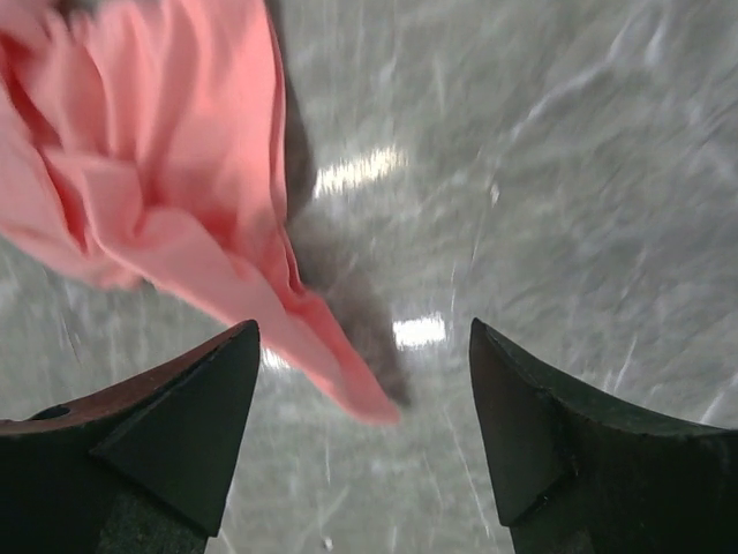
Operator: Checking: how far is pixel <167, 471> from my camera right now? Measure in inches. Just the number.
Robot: 3.4
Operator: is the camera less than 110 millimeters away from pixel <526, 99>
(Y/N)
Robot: N.
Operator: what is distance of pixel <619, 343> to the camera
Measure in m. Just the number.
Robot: 0.229
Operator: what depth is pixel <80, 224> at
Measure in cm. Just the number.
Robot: 26.8
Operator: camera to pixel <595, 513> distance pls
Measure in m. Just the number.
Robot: 0.064
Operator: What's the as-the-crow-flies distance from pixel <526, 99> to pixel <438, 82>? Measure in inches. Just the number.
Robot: 1.7
